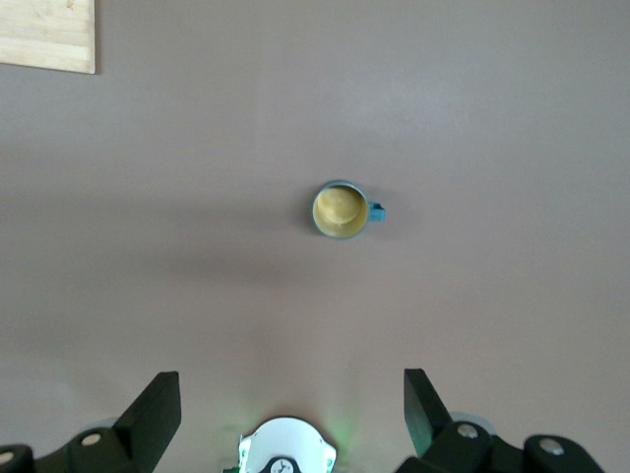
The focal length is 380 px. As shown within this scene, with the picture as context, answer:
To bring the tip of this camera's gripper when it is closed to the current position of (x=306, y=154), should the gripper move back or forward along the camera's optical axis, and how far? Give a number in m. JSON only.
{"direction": "forward", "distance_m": 0.449}

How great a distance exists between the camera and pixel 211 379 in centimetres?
72.0

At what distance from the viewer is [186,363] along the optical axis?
2.342 ft

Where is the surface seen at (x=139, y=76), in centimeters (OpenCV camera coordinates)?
(-28.1, -25.5, 59.6)

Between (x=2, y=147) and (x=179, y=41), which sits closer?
(x=179, y=41)

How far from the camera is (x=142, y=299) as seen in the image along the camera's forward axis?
0.687 meters

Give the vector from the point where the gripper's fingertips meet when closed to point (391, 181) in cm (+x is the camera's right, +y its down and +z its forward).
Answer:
(13.0, -15.1, 45.3)

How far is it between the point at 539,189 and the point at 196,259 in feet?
1.912

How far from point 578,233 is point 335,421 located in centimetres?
54.5

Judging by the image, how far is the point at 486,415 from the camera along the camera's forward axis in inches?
27.91

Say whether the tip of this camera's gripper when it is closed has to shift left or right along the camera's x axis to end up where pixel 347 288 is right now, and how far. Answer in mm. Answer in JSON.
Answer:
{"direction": "right", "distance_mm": 64}

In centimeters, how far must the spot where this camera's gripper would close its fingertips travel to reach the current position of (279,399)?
61.5

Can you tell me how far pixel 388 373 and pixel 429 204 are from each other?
0.318m

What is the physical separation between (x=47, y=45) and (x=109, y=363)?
1.824 ft

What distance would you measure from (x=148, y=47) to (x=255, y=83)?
0.574ft

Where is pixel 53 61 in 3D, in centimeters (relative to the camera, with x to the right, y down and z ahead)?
(-41.6, -27.8, 59.5)

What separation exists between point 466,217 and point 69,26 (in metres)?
0.692

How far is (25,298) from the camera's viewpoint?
0.698 m

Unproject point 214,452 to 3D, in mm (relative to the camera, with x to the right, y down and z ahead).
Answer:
(-208, 432, 760)

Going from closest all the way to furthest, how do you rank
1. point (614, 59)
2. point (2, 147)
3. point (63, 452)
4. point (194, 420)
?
point (63, 452) < point (614, 59) < point (2, 147) < point (194, 420)

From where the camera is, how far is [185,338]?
0.702m

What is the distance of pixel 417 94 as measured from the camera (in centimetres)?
58.2

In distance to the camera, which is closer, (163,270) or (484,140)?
(484,140)

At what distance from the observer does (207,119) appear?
23.91 inches

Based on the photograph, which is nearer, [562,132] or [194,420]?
[562,132]

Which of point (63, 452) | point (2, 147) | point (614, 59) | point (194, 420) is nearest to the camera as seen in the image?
point (63, 452)

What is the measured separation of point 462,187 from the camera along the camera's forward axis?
61.3 centimetres
